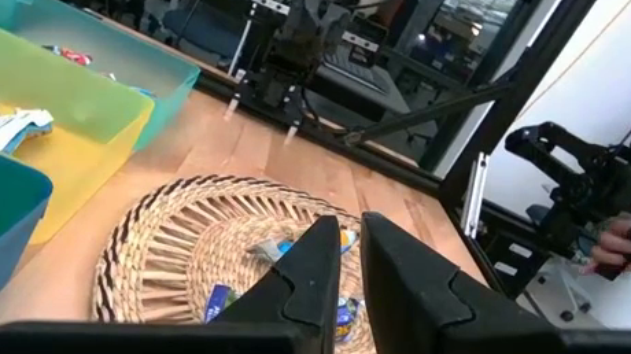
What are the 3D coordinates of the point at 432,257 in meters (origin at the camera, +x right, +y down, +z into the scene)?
(0.021, 0.014, 0.081)

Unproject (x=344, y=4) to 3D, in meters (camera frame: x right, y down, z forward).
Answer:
(0.038, -0.222, 0.563)

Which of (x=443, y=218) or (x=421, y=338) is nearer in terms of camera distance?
(x=421, y=338)

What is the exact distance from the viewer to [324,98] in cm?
105.7

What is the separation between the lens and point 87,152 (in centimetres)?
41.3

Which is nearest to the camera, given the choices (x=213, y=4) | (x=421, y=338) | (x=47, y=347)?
(x=47, y=347)

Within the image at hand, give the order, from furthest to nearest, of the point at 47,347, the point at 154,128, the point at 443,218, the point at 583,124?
the point at 583,124 > the point at 443,218 > the point at 154,128 > the point at 47,347

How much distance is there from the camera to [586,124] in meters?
2.332

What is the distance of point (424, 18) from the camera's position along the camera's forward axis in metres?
2.699

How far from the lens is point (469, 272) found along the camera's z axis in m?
0.606

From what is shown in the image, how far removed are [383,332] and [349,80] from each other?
3.330 feet

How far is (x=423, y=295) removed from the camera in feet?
0.219

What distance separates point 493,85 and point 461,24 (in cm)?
217.2

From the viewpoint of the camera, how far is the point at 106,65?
0.572 metres

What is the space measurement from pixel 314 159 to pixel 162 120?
26.1 cm

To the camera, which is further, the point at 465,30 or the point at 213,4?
the point at 465,30

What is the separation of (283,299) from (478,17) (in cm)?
293.9

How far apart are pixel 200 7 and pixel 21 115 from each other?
100.1cm

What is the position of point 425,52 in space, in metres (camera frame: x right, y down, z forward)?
(0.688, -0.779, 2.769)

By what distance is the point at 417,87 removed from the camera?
111.26 inches

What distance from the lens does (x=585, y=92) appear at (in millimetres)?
2269

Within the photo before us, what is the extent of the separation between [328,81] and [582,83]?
5.922ft
